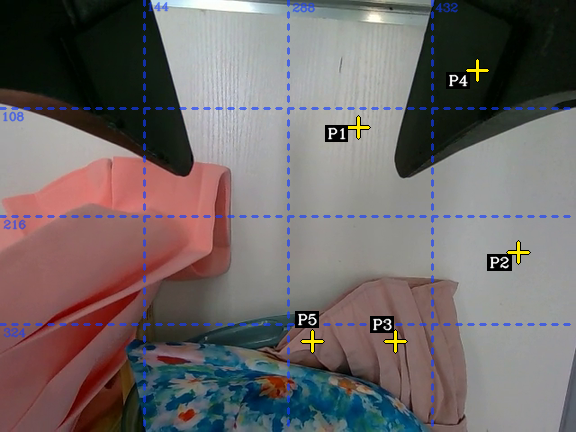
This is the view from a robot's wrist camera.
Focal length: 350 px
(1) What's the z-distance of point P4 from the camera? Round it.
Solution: 9 cm
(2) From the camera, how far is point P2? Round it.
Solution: 36 cm
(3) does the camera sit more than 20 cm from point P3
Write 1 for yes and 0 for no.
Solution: 1
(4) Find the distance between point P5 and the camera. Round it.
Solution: 27 cm
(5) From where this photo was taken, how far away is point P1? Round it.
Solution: 35 cm
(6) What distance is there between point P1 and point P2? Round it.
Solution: 21 cm
